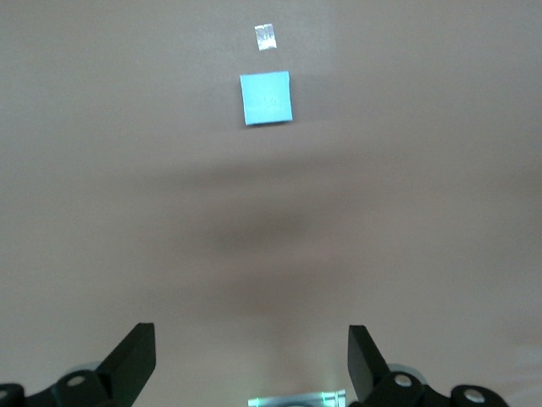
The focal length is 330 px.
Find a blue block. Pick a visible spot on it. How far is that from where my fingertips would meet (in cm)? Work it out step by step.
Where the fingertips would meet: pixel (253, 331), depth ~ 16.4 cm
Blue block: pixel (266, 91), depth ~ 45.7 cm
Forward = object depth - fingertip depth = 45.7 - 16.4 = 29.3 cm
Right of the fingertips ~ 0.0 cm
Down from the fingertips ~ -22.4 cm
Straight-line distance = sqrt(forward**2 + right**2 + down**2) = sqrt(29.3**2 + 0.0**2 + (-22.4)**2) = 36.9 cm
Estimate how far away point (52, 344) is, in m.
0.579
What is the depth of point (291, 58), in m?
0.455
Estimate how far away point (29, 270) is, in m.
0.534
